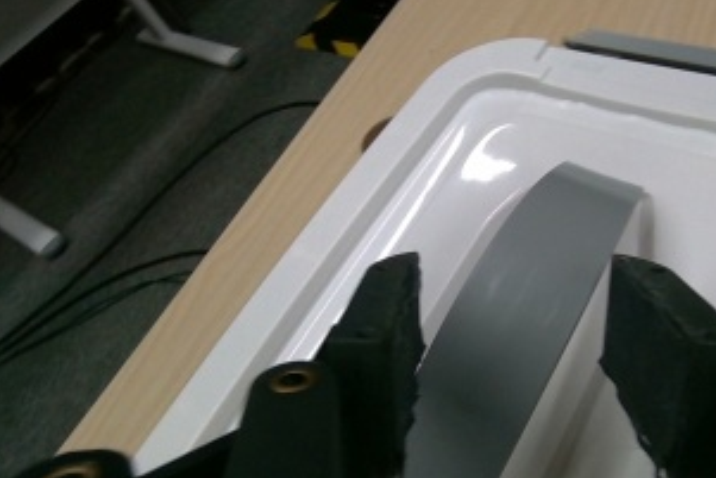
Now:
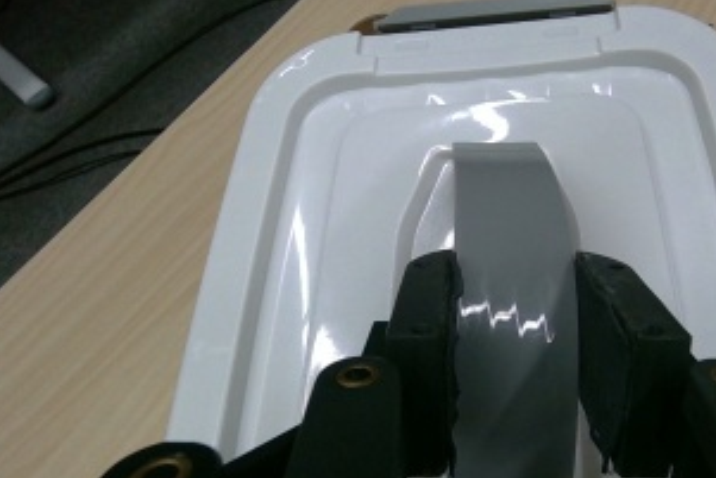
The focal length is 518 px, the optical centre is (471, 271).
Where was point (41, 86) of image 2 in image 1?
[53, 235]
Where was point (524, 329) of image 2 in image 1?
hidden
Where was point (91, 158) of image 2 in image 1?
[106, 295]
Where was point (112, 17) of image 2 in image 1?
[114, 159]
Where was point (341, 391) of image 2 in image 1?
on the gripper
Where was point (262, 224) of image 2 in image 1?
hidden
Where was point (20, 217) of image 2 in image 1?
[41, 367]
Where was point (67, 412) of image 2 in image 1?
out of view
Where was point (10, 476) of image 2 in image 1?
out of view
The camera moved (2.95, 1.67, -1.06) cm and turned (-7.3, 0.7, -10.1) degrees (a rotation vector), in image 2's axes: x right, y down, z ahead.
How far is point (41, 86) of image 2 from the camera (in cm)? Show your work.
In image 1: (53, 235)
Lens distortion: small
Corrected for the turn = (53, 235) rotated by (7.3, -0.7, 10.1) degrees = (50, 91)
Disparity in x = 50 - 41 = 9 px, too small to triangulate
Depth ~ 132.7 cm
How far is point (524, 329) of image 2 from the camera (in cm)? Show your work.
In image 1: hidden, so can't triangulate
Depth ~ 9.7 cm
